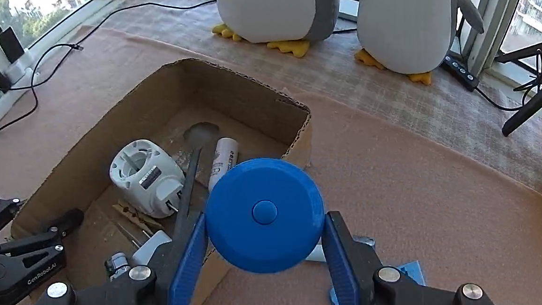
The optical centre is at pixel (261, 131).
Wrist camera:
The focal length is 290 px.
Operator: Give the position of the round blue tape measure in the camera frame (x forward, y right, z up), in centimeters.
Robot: [11.0, 0.1, -2.6]
